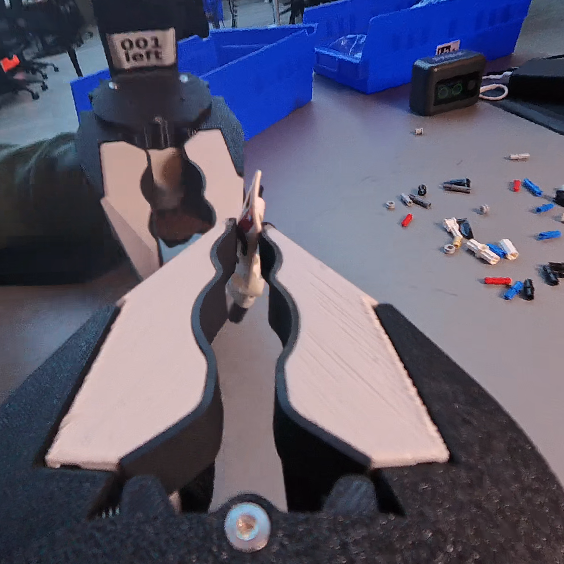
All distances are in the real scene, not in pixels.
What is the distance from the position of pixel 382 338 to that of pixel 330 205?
31.1 centimetres

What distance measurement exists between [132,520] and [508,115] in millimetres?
567

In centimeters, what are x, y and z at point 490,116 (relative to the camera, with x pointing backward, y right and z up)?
(-49.6, 24.4, 19.9)

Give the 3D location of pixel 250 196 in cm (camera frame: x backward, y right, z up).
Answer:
(-14.1, -1.2, 3.1)

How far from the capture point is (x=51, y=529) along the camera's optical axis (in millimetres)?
54

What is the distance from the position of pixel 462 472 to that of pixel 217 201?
17.2cm

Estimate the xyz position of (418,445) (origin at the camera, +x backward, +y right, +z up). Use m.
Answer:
(-0.069, 0.022, -0.026)

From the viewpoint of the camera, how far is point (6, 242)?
35.4cm

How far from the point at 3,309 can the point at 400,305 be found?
31.7 centimetres

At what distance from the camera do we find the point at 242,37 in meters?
0.637

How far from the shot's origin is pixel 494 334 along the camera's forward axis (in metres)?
0.255

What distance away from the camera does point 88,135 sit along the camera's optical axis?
8.72 inches

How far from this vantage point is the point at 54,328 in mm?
300

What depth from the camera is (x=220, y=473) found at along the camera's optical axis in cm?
20.5

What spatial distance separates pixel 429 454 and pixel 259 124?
1.763 ft

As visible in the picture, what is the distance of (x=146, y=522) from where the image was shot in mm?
52

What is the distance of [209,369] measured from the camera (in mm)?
79
